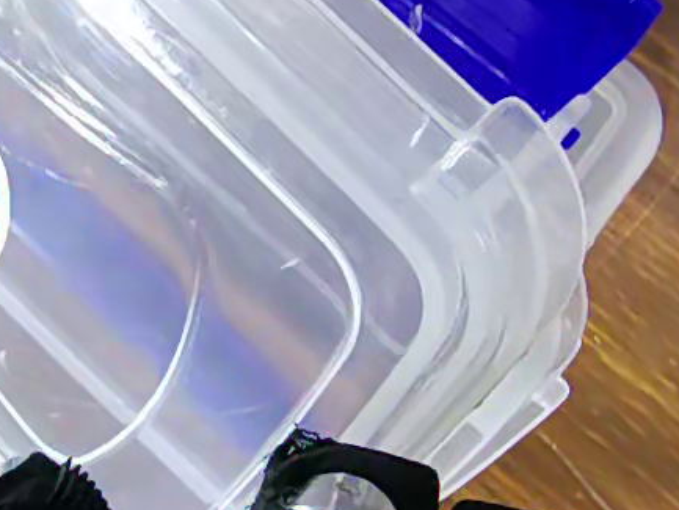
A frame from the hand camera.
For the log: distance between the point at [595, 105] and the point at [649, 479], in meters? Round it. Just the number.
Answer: 0.10
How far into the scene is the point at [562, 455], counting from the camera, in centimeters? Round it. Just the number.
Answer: 23
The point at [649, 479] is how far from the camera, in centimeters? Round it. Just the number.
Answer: 21
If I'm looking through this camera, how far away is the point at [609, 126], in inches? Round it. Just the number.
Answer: 6
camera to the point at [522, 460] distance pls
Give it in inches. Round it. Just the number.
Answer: 9
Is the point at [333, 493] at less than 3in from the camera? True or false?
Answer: False.
